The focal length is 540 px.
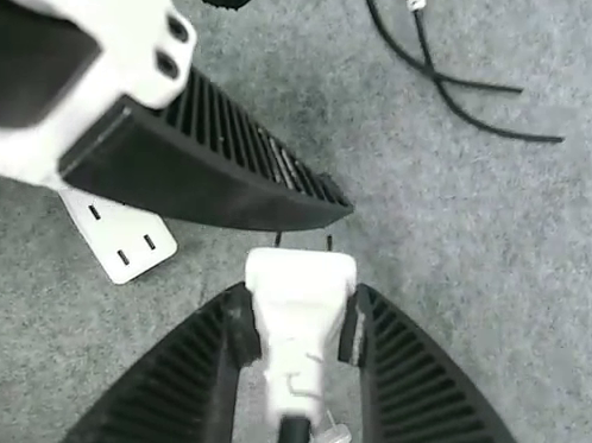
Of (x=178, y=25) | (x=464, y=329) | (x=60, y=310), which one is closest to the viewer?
(x=178, y=25)

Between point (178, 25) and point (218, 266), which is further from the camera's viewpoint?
point (218, 266)

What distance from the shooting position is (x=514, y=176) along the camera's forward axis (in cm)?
32.1

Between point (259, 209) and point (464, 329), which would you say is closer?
point (259, 209)

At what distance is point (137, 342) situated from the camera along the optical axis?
10.20 inches

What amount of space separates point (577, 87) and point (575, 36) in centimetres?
3.3

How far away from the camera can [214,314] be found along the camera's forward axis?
11.9 centimetres

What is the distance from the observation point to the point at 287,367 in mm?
117

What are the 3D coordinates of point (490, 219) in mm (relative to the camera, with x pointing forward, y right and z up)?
(315, 115, 1)

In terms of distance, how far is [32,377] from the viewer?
24.7 cm

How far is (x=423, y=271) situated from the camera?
0.302 m

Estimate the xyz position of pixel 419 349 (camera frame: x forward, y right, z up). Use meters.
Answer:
(0.105, 0.024, -0.025)

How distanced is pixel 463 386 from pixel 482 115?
0.254 metres

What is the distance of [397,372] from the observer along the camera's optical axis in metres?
0.101

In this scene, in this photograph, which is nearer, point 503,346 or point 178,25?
point 178,25

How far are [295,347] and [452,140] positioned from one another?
225 mm

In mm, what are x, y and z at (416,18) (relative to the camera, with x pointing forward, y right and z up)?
(306, 69, 117)

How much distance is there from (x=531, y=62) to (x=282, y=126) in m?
0.167

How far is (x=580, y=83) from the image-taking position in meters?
0.337

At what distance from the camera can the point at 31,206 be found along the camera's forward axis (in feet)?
0.816

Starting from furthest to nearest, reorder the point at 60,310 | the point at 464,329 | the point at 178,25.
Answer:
1. the point at 464,329
2. the point at 60,310
3. the point at 178,25

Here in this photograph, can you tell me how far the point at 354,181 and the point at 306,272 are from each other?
175 millimetres
